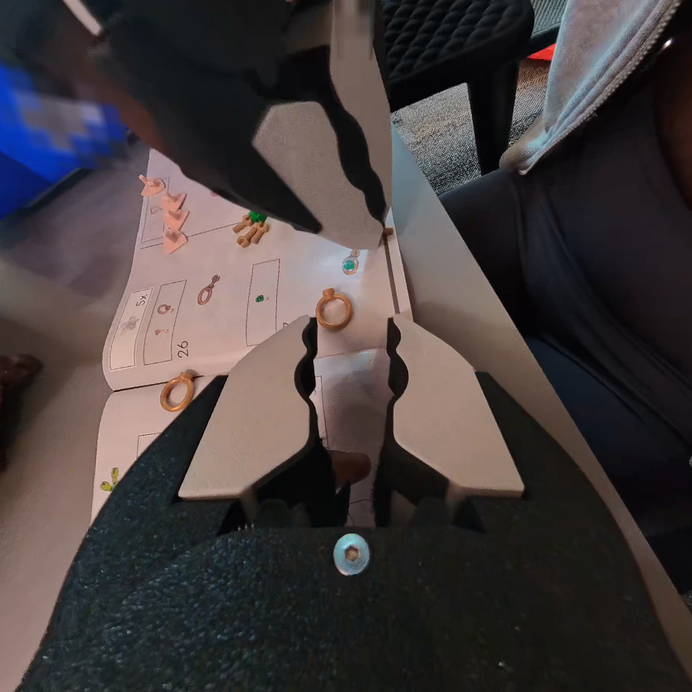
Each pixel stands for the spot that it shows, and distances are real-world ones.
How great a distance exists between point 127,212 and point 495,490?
286mm

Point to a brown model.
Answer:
(0, 402)

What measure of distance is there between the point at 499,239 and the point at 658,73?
124 millimetres

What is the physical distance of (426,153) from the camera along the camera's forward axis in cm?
103.0

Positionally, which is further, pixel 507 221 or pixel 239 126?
pixel 507 221

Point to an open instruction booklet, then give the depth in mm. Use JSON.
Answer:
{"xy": [231, 290], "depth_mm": 185}

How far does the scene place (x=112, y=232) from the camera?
0.229 meters

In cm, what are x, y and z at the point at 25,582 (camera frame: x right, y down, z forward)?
(-16.2, 12.0, 16.3)

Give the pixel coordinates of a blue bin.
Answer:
(24, 151)

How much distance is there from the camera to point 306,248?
0.592 feet

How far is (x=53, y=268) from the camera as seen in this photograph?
0.764ft

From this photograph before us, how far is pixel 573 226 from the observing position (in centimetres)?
22.1

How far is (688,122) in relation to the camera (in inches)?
6.09

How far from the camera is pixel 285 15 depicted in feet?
0.251

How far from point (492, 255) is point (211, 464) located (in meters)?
0.279

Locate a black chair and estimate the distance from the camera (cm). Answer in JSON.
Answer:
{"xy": [454, 20], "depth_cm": 25.8}

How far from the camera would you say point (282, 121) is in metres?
0.088

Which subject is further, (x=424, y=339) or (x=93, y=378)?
(x=93, y=378)

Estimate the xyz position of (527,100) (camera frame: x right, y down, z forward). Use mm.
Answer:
(602, -813, 988)

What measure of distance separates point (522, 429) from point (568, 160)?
0.257m

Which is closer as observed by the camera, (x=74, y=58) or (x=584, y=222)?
(x=74, y=58)
